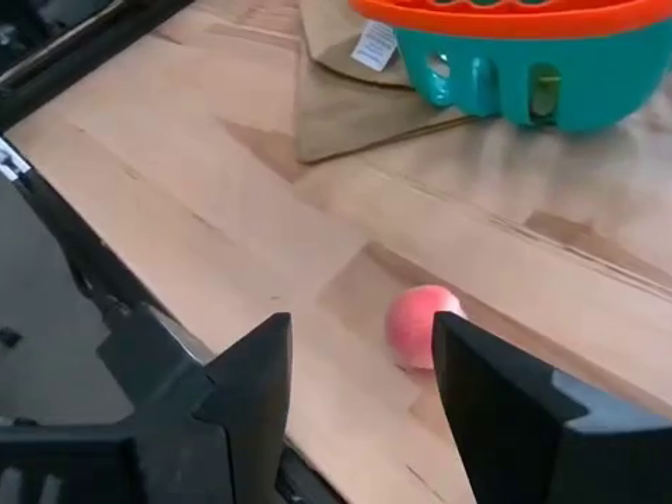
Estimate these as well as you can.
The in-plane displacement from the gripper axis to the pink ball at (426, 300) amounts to 27 mm to the right and 20 mm down.
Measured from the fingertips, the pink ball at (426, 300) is 67 mm away.
